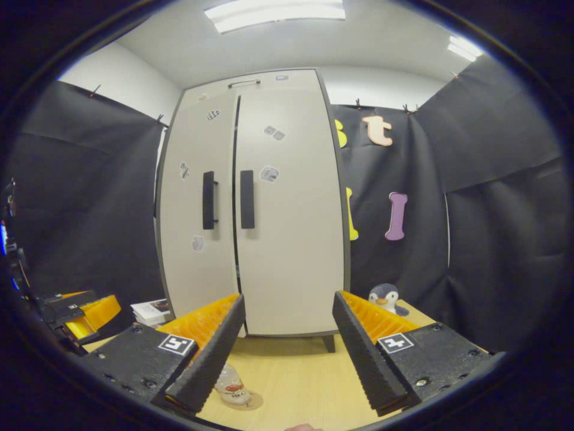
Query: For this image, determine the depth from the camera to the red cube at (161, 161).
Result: not visible
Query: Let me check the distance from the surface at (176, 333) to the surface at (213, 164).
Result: about 46.9 cm
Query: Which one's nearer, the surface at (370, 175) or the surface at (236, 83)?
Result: the surface at (236, 83)
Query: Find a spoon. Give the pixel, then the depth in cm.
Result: spoon not visible
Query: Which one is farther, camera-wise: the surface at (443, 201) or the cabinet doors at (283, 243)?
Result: the surface at (443, 201)
